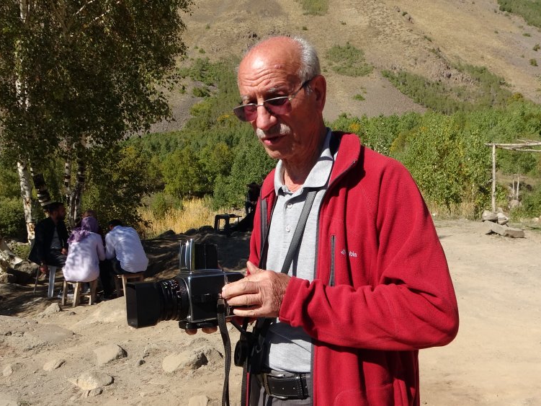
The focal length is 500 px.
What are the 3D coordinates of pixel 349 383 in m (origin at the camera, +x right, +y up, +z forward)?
(0.21, -0.47, 1.30)

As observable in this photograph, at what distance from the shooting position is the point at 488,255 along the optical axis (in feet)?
31.7

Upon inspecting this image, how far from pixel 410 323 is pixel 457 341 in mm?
4640

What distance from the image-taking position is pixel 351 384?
130cm

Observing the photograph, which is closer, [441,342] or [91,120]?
[441,342]

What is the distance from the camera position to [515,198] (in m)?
22.9

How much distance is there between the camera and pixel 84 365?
4665 millimetres

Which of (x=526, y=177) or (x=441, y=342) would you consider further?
(x=526, y=177)

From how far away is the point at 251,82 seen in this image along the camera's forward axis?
1.47 metres

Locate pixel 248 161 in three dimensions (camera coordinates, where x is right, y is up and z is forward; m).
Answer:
(-0.97, 1.84, 22.34)

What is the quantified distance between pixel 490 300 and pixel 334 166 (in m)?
6.50

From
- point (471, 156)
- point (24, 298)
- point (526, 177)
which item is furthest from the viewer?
point (526, 177)

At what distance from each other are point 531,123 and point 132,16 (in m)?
30.6

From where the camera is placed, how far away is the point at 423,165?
1617cm

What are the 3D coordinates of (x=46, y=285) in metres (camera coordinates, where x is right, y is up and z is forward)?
(-4.01, -1.48, 8.96)

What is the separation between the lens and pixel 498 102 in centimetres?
6776

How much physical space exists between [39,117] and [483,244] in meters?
9.03

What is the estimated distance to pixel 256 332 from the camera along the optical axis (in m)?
1.50

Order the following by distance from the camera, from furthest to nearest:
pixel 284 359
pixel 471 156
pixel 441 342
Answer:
pixel 471 156 > pixel 284 359 > pixel 441 342

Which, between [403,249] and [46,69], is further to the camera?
[46,69]

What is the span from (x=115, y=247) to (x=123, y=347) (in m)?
2.28

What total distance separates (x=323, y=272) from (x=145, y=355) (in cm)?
388

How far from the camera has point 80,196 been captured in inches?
386
